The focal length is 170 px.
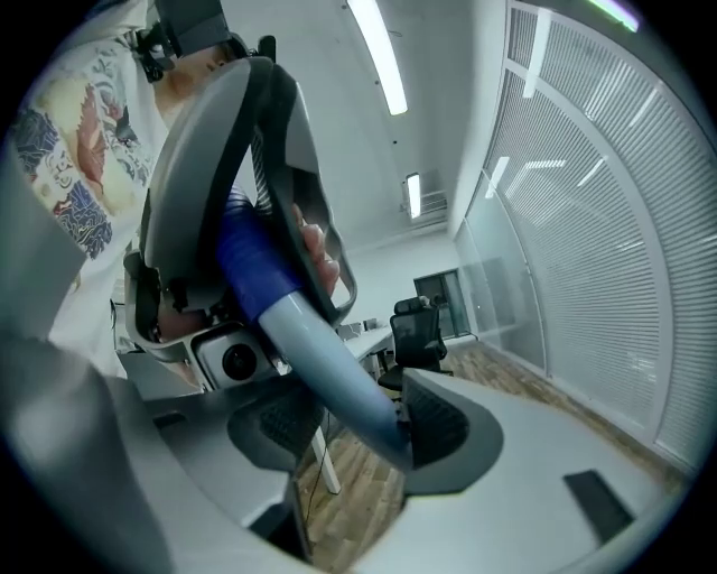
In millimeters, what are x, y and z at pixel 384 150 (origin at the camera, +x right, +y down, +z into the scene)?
(424, -2615, 2659)

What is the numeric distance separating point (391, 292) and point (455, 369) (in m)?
2.664

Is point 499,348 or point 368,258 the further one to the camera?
point 368,258

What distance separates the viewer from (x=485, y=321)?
3.036 meters

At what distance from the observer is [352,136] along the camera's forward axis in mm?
2296

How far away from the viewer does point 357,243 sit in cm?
486.2

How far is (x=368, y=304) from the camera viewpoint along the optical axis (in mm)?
4850

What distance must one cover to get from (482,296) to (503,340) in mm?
998

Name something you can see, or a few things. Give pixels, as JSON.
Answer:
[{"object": "pale pole", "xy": [326, 360]}]

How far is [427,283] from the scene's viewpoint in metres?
4.648

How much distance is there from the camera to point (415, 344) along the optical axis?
1.880m

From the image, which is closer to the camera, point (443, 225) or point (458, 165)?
point (458, 165)

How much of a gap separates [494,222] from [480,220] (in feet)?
1.497

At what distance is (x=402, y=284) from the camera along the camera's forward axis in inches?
182.09

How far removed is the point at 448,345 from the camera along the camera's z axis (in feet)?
13.191

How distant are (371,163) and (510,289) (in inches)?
128.07

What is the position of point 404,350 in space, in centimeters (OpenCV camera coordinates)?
(51.1, 72.3, 193.7)

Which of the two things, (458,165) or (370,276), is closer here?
(458,165)
